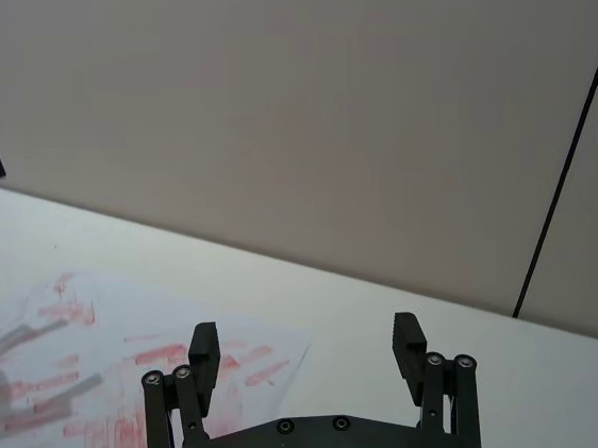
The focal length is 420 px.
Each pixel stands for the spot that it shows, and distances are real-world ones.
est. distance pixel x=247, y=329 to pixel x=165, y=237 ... 193 mm.
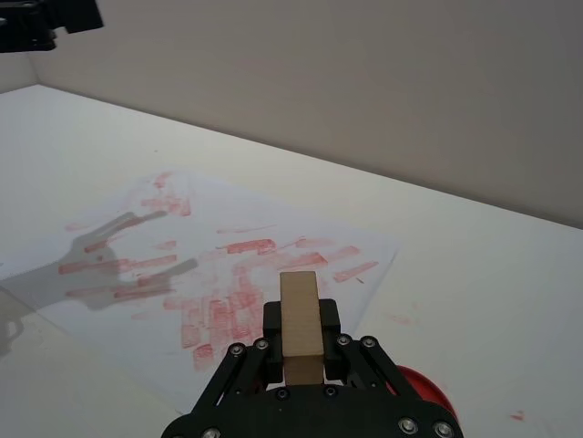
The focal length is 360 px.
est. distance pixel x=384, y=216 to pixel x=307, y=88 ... 173 mm.
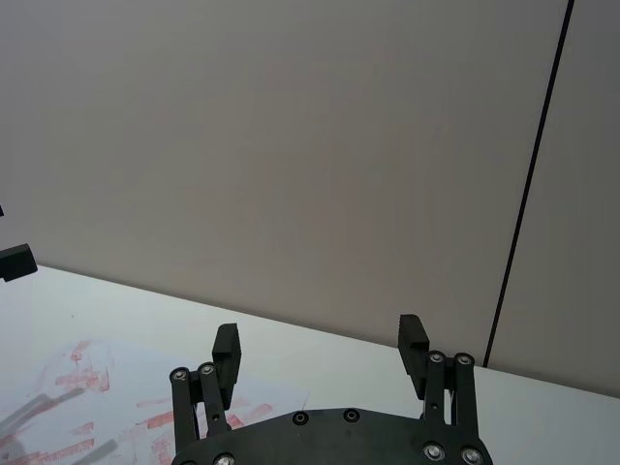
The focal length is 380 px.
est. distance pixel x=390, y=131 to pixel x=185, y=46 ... 242 mm.
